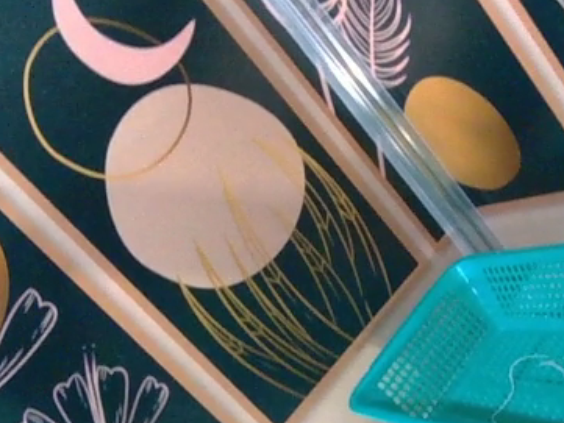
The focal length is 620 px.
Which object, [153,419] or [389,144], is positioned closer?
[153,419]

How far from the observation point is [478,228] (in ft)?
2.937

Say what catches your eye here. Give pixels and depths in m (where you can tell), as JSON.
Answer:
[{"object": "teal basket", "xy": [556, 300], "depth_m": 0.697}, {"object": "whitish cable", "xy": [556, 387]}]

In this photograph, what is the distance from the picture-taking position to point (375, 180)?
0.870 m

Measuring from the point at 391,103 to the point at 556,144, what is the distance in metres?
0.237

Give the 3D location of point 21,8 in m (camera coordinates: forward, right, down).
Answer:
(0.714, -0.286, -0.222)

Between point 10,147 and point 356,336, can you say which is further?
point 356,336

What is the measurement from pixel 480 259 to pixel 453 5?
305 mm

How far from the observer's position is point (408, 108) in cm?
84.1

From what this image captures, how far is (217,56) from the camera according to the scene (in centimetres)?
79.8

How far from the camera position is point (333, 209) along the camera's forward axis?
33.03 inches

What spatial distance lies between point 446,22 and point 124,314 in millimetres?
493

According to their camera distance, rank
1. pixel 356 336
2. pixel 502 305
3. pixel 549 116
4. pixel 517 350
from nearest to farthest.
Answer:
pixel 549 116 → pixel 517 350 → pixel 502 305 → pixel 356 336

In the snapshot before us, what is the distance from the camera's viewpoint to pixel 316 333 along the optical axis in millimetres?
810

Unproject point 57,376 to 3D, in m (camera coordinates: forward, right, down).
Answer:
(0.681, -0.247, 0.183)

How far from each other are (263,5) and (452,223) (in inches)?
15.82

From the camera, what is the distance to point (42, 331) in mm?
682

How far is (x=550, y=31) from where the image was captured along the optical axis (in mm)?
607
